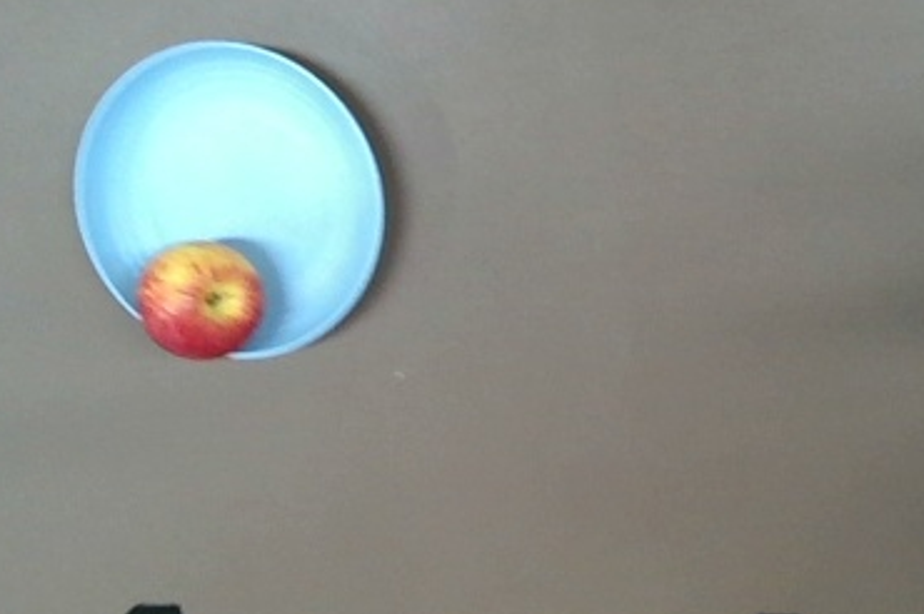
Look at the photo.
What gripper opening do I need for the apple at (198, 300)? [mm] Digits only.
74
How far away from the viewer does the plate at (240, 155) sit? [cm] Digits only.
61.6
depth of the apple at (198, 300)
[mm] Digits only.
586
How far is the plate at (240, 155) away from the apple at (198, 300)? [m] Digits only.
0.099
